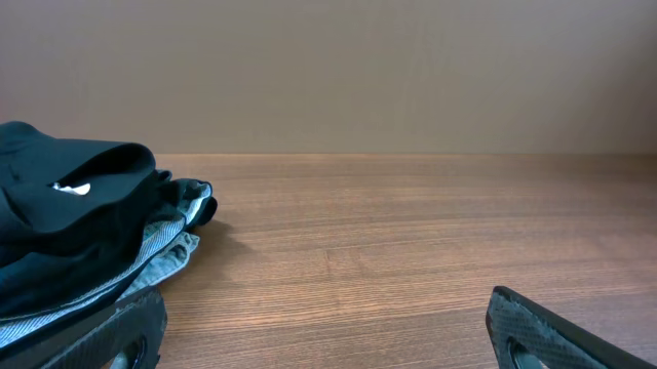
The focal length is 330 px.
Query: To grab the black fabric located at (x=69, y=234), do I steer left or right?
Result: left
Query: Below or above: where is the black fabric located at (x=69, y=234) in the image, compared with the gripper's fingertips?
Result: above
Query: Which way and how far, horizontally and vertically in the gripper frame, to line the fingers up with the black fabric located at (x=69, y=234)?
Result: left by 0.168 m, then down by 0.050 m
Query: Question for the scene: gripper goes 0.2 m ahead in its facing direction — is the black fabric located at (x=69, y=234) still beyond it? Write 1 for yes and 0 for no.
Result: 0
